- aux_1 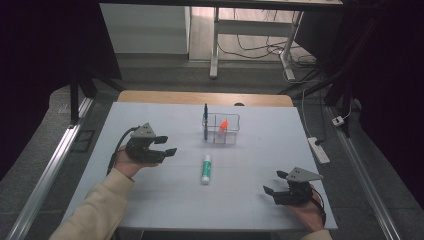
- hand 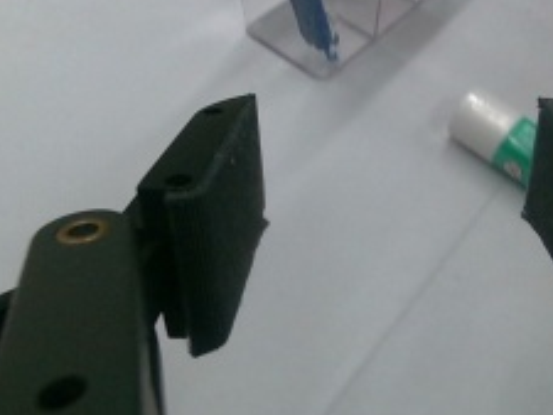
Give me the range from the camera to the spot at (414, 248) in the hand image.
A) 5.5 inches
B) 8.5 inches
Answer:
B
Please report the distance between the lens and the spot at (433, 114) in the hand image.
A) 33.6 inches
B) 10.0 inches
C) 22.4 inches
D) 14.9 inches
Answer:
B
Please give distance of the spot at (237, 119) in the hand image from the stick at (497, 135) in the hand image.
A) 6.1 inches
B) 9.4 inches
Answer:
A
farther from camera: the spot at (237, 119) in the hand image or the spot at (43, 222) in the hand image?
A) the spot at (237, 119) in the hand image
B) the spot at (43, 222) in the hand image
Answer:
B
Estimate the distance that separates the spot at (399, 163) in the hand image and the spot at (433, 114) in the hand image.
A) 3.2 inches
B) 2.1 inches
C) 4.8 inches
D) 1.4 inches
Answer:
D
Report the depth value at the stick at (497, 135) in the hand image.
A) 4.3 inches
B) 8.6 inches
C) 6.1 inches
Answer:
B
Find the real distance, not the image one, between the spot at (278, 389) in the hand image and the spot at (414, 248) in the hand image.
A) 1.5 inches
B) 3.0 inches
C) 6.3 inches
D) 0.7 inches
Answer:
B
